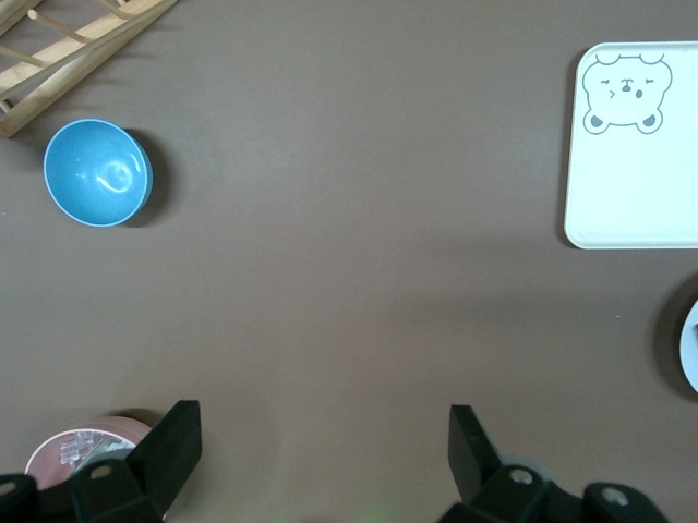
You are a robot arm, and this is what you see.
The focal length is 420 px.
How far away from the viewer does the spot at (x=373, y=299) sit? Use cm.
61.0 centimeters
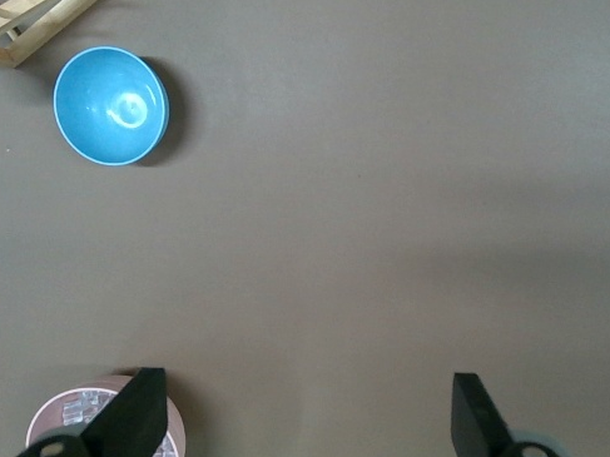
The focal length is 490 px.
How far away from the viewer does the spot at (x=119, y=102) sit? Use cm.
60.6 centimeters
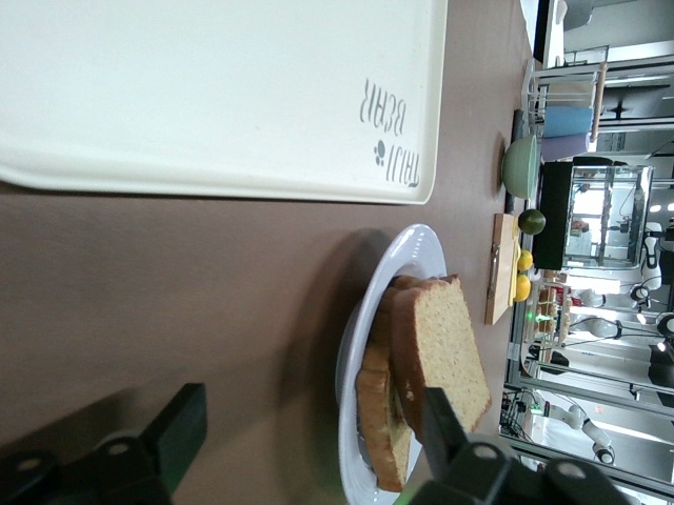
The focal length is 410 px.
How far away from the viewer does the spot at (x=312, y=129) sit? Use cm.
22.7 centimeters
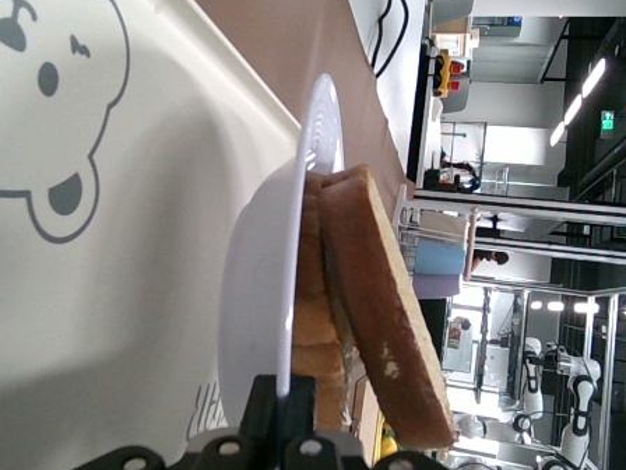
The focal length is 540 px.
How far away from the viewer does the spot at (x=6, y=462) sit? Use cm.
17.3 centimeters
